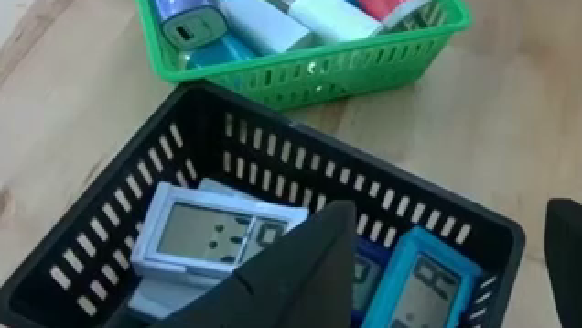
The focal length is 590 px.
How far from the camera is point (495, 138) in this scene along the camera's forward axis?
1.037ft

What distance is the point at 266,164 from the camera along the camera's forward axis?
0.267m

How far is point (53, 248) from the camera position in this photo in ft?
0.719

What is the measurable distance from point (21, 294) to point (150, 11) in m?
0.127

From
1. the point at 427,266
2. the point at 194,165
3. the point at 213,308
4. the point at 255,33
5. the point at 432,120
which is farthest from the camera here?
the point at 432,120

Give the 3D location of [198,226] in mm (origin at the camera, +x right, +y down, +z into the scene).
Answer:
(-35, 24, 249)

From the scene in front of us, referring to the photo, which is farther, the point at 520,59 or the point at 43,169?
the point at 520,59

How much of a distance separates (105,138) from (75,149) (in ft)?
0.045

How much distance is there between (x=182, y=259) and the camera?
0.241 meters

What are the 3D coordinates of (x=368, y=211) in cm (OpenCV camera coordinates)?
(3.4, 2.0, 25.6)

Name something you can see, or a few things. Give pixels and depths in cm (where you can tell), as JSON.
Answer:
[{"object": "screen", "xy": [423, 305], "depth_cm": 23.1}, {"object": "teal block", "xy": [222, 43], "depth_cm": 29.7}, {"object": "black basket", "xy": [86, 248]}]

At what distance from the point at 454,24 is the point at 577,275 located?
0.703ft

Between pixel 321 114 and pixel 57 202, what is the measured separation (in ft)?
0.425

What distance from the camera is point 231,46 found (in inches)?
11.76

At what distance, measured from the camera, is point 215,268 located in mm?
238

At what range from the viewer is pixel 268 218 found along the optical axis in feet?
0.819

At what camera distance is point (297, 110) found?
31.8 cm
